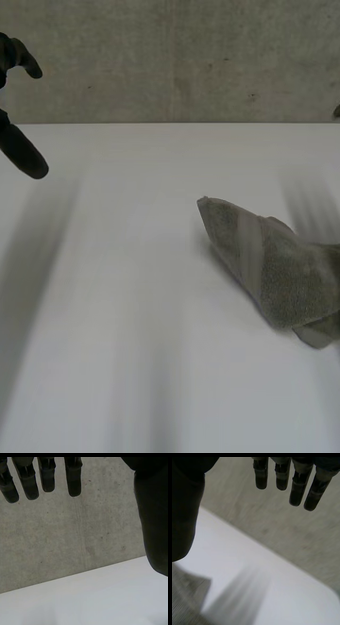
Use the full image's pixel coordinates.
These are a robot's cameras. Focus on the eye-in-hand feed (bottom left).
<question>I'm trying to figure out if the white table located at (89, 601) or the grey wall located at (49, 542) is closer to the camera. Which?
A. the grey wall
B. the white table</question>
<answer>B</answer>
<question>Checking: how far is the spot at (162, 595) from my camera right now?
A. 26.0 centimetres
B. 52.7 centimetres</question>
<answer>B</answer>
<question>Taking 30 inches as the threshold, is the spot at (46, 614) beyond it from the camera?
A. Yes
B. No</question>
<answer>B</answer>
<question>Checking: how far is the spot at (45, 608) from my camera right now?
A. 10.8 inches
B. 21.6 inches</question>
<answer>B</answer>
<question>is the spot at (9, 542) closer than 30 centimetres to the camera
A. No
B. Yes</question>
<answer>A</answer>
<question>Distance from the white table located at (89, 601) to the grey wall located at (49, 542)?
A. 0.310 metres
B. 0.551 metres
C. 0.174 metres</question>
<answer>A</answer>
